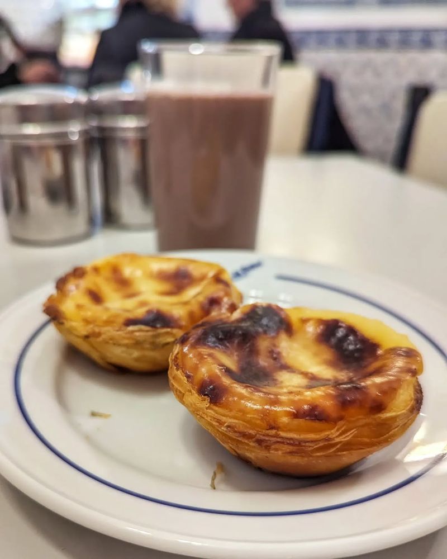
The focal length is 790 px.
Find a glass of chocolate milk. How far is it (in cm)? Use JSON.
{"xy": [208, 140], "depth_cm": 40.9}
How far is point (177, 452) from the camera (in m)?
0.291
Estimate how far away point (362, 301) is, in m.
0.359
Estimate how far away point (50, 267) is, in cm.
42.8
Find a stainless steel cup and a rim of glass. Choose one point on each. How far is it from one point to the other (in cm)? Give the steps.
Stainless steel cup: pixel (123, 155), depth ≈ 46.7 cm
Rim of glass: pixel (211, 47), depth ≈ 42.7 cm
Gap in the image plane ≈ 7.4 cm
Depth gap = 46.7 - 42.7 = 4.0 cm
Distance = √(gap in the image plane² + depth gap²) = √(7.4² + 4.0²) = 8.4 cm
